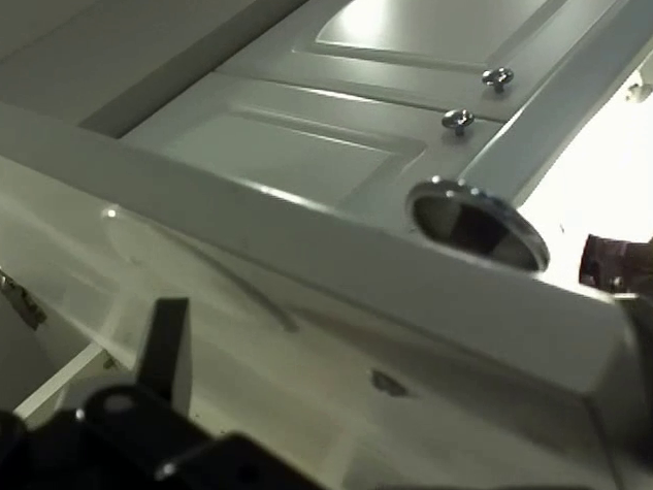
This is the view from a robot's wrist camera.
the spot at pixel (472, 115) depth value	0.753 m
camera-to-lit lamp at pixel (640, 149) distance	0.712 m
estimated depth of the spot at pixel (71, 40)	1.131 m
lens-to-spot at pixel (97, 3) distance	1.228 m
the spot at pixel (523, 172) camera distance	0.449 m
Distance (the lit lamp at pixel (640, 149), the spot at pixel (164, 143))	0.513 m
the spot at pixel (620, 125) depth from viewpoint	0.728 m
